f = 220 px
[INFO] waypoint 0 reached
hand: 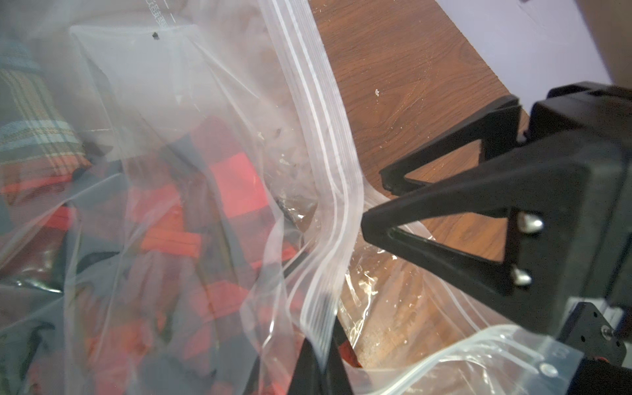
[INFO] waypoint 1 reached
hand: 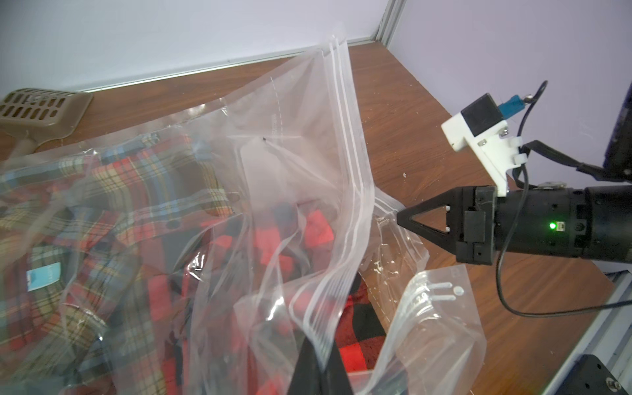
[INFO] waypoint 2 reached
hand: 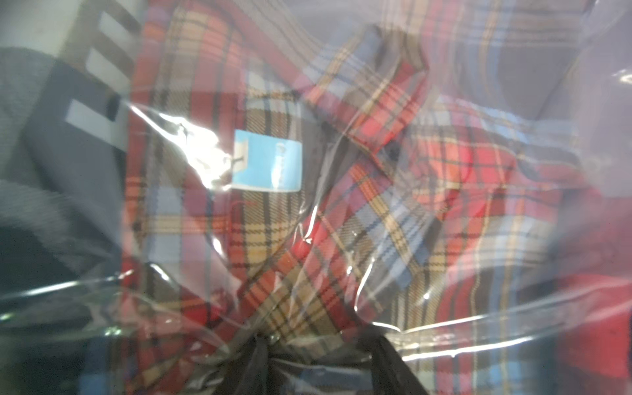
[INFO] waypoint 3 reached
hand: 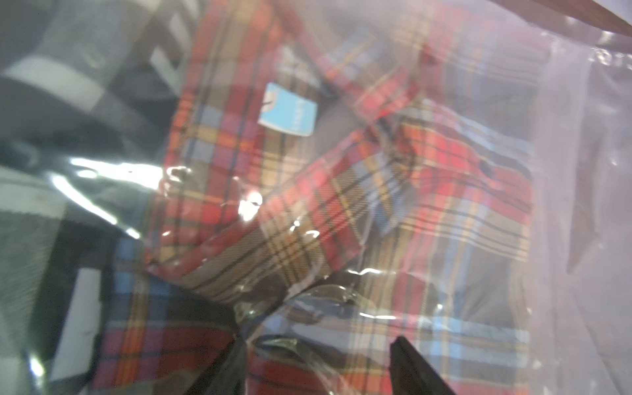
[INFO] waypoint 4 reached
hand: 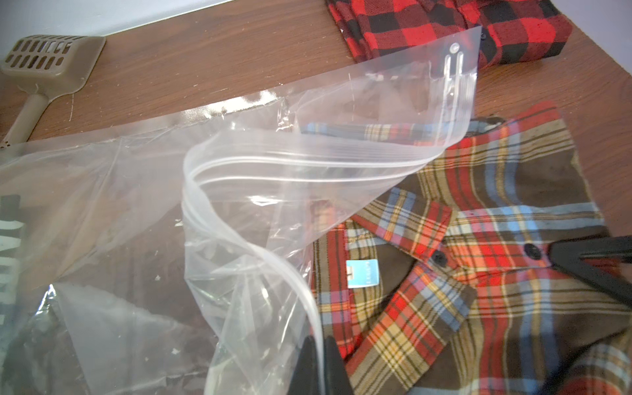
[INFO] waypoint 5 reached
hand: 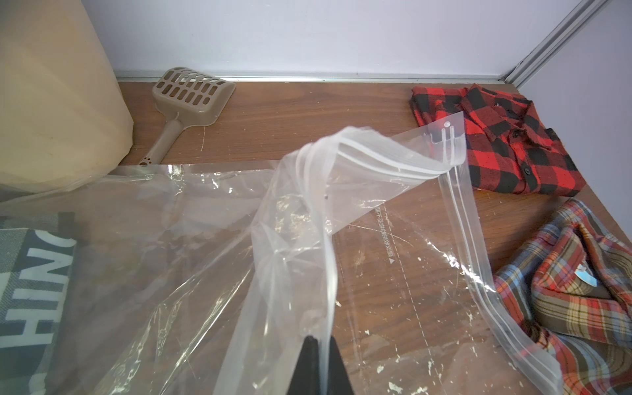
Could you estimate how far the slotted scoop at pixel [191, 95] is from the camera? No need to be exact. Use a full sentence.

The distance from the camera to the slotted scoop at pixel [191, 95] is 30 cm.

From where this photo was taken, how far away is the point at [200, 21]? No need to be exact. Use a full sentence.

The range from the camera to the point at [200, 21] is 30 cm.

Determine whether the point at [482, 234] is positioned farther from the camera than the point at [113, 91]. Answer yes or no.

yes

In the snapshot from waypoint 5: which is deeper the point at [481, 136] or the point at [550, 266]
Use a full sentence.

Of the point at [481, 136] and the point at [550, 266], the one with the larger depth is the point at [481, 136].

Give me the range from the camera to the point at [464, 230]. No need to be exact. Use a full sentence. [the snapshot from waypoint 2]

By my estimate, the point at [464, 230] is 10 cm from the camera.

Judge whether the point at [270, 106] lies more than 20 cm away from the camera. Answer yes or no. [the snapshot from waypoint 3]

no

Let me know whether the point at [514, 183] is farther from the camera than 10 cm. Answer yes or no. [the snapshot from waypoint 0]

no

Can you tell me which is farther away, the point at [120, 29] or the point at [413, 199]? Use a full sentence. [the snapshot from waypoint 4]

In terms of distance to the camera, between the point at [120, 29] and the point at [413, 199] the larger belongs to the point at [120, 29].

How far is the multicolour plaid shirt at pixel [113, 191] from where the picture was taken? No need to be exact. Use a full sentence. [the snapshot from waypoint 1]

From the lens, the multicolour plaid shirt at pixel [113, 191] is about 29 cm away.

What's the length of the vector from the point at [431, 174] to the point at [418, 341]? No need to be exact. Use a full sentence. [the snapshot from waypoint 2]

The real-world distance between the point at [431, 174] and the point at [418, 341] is approximately 8 cm.

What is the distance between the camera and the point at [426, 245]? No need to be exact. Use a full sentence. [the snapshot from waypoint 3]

The distance from the camera to the point at [426, 245] is 14 cm.

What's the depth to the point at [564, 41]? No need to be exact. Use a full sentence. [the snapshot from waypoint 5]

Along the camera's viewing axis, the point at [564, 41] is 46 cm out.

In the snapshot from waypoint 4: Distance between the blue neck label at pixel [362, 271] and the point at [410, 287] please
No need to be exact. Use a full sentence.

The actual distance between the blue neck label at pixel [362, 271] and the point at [410, 287] is close to 4 cm.

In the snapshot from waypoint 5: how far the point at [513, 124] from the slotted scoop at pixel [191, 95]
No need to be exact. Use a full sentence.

The Euclidean distance from the point at [513, 124] to the slotted scoop at pixel [191, 95] measures 55 cm.

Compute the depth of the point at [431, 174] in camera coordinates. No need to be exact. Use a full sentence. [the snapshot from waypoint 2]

The image puts the point at [431, 174] at a depth of 10 cm.

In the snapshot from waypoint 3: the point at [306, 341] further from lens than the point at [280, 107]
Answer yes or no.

yes

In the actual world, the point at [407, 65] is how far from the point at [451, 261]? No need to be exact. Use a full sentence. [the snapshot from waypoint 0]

The segment joining the point at [407, 65] and the point at [451, 261] has a length of 32 cm.

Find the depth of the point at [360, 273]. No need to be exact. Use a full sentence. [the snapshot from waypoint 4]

The camera depth at the point at [360, 273] is 18 cm.

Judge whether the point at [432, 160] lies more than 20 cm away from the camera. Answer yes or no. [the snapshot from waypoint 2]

no

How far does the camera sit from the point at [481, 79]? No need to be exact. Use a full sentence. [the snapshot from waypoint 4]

From the lens, the point at [481, 79] is about 30 cm away.

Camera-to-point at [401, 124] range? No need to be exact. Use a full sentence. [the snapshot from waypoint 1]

Measured from the camera, the point at [401, 124] is 47 cm away.

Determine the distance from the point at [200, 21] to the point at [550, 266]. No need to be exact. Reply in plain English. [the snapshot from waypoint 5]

Straight-line distance, the point at [200, 21] to the point at [550, 266]: 56 cm.

